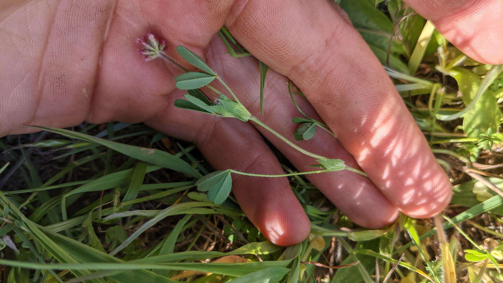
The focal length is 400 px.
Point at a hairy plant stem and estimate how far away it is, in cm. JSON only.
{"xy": [300, 150], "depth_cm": 12.8}
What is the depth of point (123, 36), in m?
0.139
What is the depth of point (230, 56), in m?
0.151
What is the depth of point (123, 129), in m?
0.171
